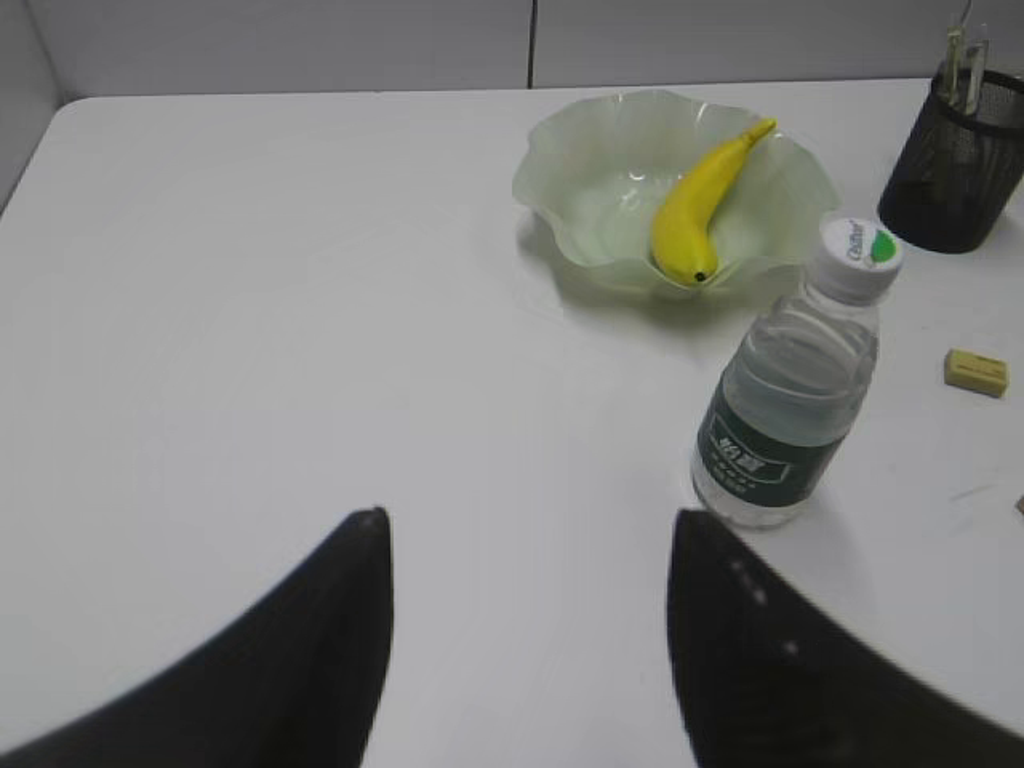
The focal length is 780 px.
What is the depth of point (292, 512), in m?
0.398
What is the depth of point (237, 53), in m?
0.654
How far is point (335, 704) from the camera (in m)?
0.089
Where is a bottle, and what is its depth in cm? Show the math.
Position in the image: (789, 402)
Edges: (742, 337), (861, 407)
Size in pixels = sqrt((861 - 742)^2 + (407 - 337)^2) = 138 px
Physical size: about 5.7 cm
Depth = focal length * physical size / size in pixels = 780 * 5.7 / 138 = 32.2 cm
